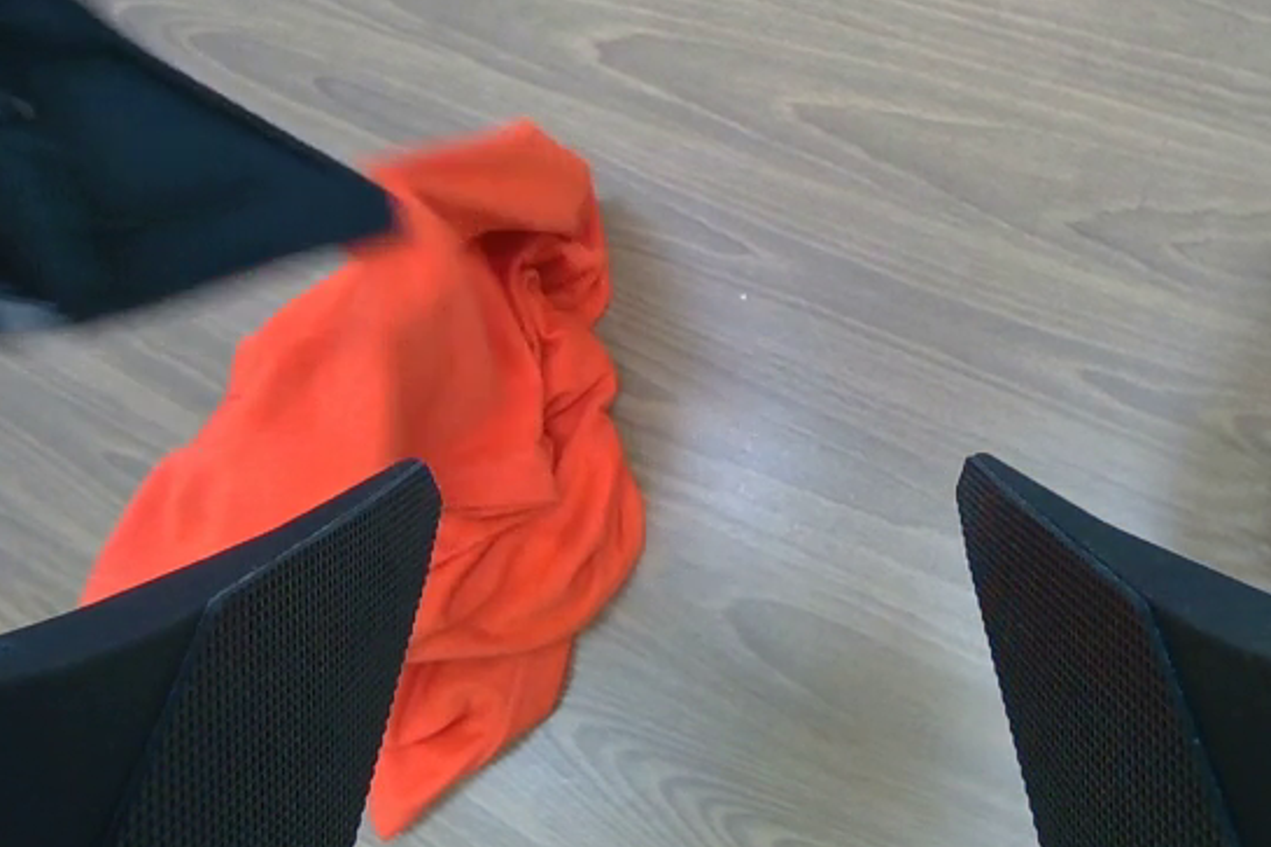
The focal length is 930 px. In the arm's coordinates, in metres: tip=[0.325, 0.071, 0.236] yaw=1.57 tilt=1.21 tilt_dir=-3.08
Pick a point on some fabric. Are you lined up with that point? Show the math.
Fabric: at (542, 505)
Spot straight below the gripper: (818, 596)
Error right in the image ~ -0.100 m
Error up in the image ~ 0.033 m
Image right, in the arm's axes = (cos(yaw), sin(yaw)) = (cos(1.57), sin(1.57)) = (0.001, 1.000)
Image up, in the arm's axes = (-sin(yaw), cos(yaw)) = (-1.000, 0.001)
Move = error right * image right + error up * image up = -0.100 * (0.001, 1.000) + 0.033 * (-1.000, 0.001) = (-0.033, -0.100) m
Target = tip + move = (0.325, 0.071) + (-0.033, -0.100) = (0.292, -0.029) m
Length of the move = sqrt((-0.033)**2 + (-0.100)**2) = 0.105 m
Lined up (within 0.02 m)? 0.105 >= 0.02, so no
